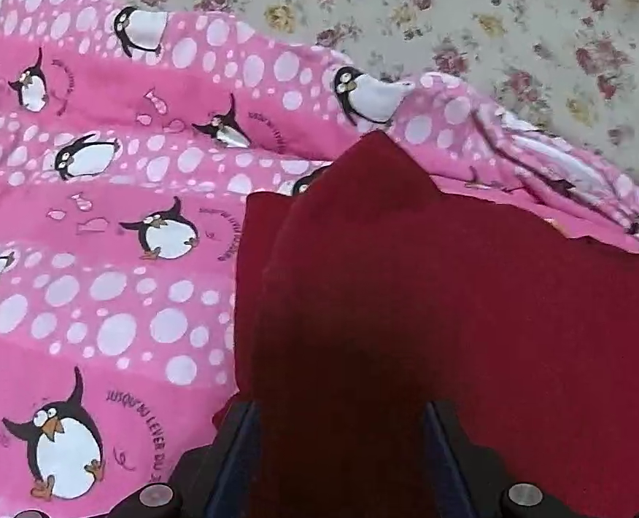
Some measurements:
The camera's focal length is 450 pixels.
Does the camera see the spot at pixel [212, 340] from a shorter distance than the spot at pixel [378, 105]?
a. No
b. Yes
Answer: b
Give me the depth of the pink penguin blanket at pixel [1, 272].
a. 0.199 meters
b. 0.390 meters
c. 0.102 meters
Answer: a
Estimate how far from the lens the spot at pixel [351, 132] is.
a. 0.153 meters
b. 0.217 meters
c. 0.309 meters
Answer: c
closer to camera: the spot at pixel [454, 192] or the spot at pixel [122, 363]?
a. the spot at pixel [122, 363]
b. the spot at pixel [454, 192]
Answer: a
